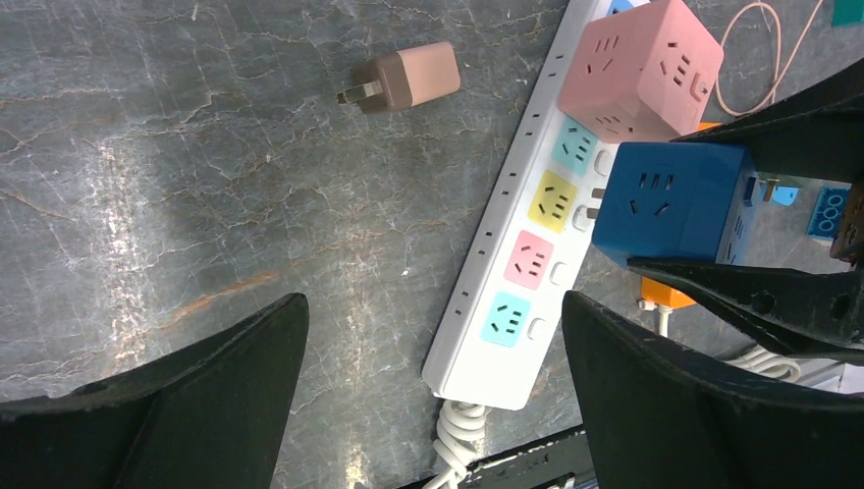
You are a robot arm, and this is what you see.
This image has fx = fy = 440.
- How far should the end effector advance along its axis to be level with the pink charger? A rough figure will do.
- 0.13m
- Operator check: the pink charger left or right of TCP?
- Right
